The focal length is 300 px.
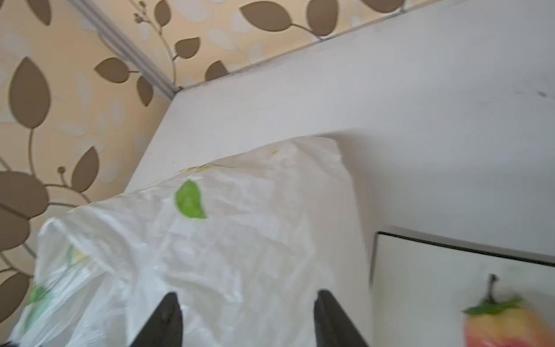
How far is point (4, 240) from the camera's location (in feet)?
1.933

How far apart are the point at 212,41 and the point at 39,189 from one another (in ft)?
1.697

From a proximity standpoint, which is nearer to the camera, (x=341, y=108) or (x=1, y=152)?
(x=341, y=108)

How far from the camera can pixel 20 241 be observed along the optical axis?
61.3 cm

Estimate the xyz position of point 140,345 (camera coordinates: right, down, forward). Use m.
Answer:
(-0.032, 0.037, 0.071)

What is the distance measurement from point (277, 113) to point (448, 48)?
27.3 cm

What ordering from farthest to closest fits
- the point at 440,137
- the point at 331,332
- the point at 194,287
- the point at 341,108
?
the point at 341,108 → the point at 440,137 → the point at 194,287 → the point at 331,332

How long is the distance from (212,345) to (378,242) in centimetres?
20.3

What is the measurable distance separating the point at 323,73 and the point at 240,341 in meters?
0.442

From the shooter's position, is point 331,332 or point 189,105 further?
point 189,105

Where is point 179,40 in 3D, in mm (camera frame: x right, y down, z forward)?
(-249, -318, 706)

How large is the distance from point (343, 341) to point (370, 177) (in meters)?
0.327

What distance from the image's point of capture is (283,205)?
0.272m

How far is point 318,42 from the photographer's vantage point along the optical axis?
23.75 inches

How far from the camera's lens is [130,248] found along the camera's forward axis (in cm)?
22.4

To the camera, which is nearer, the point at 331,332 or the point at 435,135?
the point at 331,332

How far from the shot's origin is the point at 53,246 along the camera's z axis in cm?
27.9

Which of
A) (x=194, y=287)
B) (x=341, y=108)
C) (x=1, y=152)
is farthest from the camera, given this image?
(x=1, y=152)

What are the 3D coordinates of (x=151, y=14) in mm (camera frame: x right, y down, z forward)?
(-308, -363, 664)

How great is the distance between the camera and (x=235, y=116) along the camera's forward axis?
0.613m

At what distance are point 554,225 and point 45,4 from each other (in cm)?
97.3

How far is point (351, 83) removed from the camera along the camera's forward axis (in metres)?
0.488

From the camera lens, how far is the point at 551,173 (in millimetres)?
300
